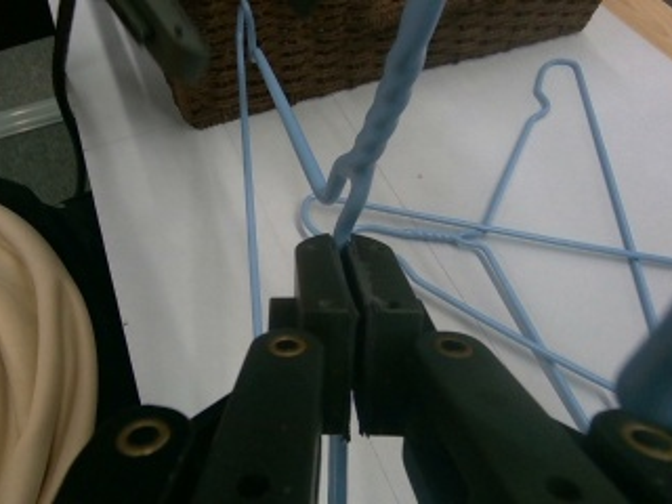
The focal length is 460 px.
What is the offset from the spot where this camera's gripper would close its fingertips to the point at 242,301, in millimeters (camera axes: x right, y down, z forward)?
(-57, 24, 166)

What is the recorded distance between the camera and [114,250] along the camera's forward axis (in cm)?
28.7

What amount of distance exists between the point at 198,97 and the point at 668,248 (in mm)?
339

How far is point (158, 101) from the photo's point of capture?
35.4 cm

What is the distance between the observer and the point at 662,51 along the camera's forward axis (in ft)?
1.472

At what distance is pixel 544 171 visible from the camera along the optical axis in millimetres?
351

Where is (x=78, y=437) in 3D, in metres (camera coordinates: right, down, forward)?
(-0.162, 0.117, 0.273)

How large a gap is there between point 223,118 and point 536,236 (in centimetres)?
24.0

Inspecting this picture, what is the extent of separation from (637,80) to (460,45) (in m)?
0.156

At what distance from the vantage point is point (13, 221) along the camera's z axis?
327 millimetres

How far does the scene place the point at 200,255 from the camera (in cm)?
29.2

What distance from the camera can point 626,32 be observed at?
0.440 m

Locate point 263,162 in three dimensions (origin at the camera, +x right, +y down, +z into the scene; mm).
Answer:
(-54, -66, 334)

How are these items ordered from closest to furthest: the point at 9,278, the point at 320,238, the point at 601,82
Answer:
the point at 320,238, the point at 9,278, the point at 601,82

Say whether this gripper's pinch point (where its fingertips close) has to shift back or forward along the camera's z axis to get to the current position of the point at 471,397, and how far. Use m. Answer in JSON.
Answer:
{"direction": "back", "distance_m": 0.051}

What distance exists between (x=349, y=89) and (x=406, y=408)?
1.110ft

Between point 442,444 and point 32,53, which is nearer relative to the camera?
point 442,444

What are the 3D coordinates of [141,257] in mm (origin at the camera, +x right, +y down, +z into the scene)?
(-126, 3, 287)

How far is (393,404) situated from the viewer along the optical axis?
0.080 m

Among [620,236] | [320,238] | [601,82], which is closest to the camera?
[320,238]

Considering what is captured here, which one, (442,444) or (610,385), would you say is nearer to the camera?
(442,444)

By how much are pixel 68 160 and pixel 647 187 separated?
1.185 metres

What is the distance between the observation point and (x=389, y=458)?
0.796 ft

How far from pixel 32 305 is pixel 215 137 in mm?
176

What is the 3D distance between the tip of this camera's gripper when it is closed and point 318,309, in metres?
0.034

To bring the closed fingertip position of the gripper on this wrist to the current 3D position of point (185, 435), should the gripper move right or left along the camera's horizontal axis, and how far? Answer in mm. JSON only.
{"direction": "left", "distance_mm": 18}

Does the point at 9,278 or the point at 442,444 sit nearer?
the point at 442,444
